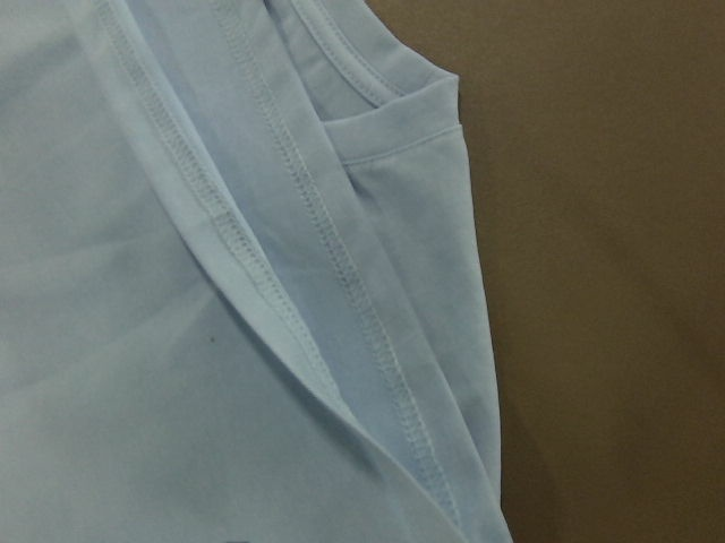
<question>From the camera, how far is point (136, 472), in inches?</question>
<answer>~7.3 in</answer>
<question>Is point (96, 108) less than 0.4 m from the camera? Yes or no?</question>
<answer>yes</answer>
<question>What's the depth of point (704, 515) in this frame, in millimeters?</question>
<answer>~159 mm</answer>
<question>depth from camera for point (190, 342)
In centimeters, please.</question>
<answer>~19.1 cm</answer>
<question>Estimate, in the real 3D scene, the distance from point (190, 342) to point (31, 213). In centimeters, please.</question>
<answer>~8.9 cm</answer>
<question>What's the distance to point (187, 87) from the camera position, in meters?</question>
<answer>~0.209 m</answer>
